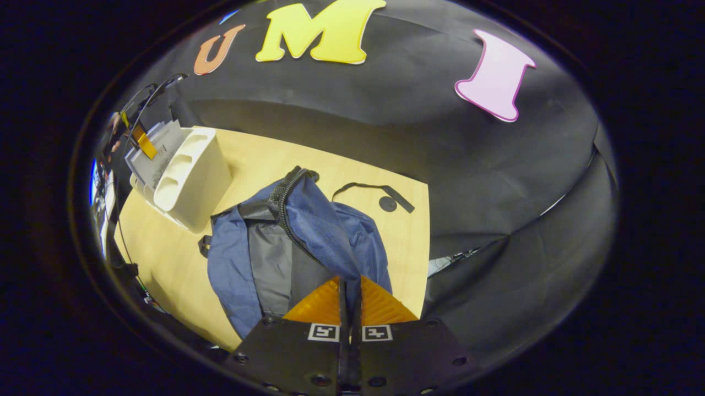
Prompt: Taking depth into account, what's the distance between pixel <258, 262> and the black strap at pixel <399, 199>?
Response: about 43.2 cm

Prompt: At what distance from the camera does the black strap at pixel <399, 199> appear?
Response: about 53.5 cm

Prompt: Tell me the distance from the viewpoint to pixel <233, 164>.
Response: about 50.4 cm

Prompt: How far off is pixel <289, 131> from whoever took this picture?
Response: about 53.9 cm

